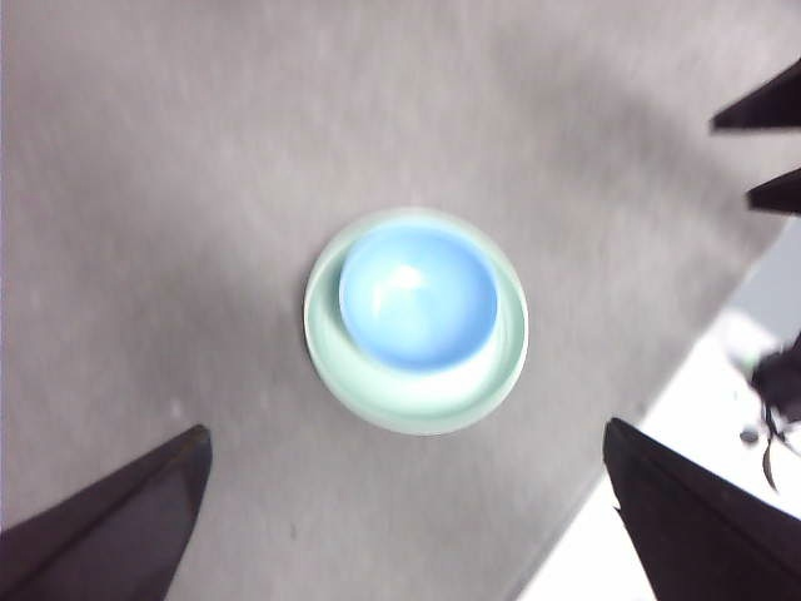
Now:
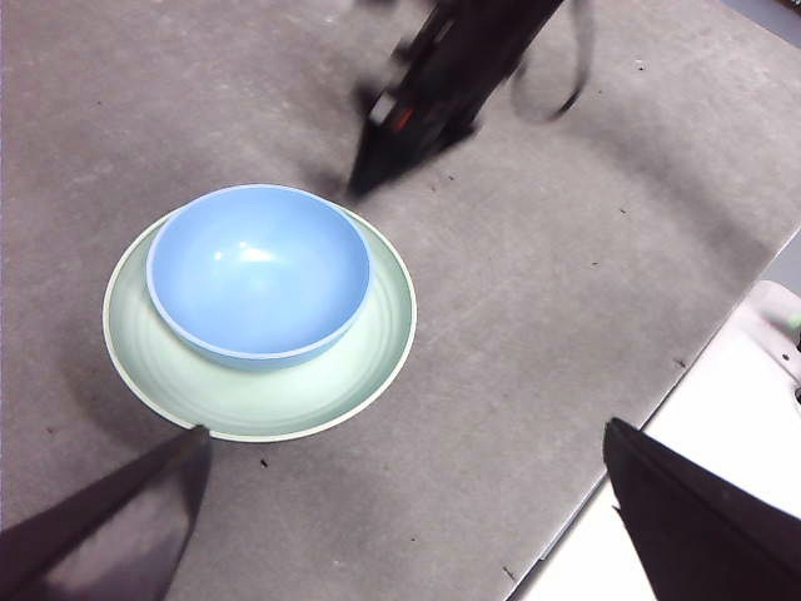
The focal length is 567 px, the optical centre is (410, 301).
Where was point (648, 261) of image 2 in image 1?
[621, 304]
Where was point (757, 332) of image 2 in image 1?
[713, 371]
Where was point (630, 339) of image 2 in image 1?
[596, 388]
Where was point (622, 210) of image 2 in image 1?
[600, 251]
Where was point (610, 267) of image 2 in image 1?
[584, 315]
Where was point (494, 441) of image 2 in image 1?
[476, 494]
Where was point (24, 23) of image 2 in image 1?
[36, 99]
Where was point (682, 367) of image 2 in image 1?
[640, 411]
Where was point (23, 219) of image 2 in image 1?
[74, 321]
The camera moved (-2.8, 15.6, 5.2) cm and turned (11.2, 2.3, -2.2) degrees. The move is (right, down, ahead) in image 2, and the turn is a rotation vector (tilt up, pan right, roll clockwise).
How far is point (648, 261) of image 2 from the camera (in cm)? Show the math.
In image 1: (621, 304)
Lens distortion: small
With the camera's turn undone = (621, 304) rotated by (-11.2, -2.3, 2.2) degrees = (597, 423)
Shift in y = 423 − 261 = 162 px
Pixels from centre = 423 − 301 = 122 px
Depth = (focal length × move down − pixels from centre × move ahead) / shift = (567 × 15.6 − 122 × 5.2) / 162 = (8845.2 − 634.4) / 162 = 8210.8 / 162 = 50.7 cm
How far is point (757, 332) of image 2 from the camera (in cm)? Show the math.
In image 1: (713, 371)
Lens distortion: small
With the camera's turn undone = (713, 371) rotated by (-11.2, -2.3, 2.2) degrees = (692, 497)
Shift in y = 497 − 332 = 165 px
Pixels from centre = 497 − 301 = 196 px
Depth = (focal length × move down − pixels from centre × move ahead) / shift = (567 × 15.6 − 196 × 5.2) / 165 = (8845.2 − 1019.2) / 165 = 7826 / 165 = 47.4 cm
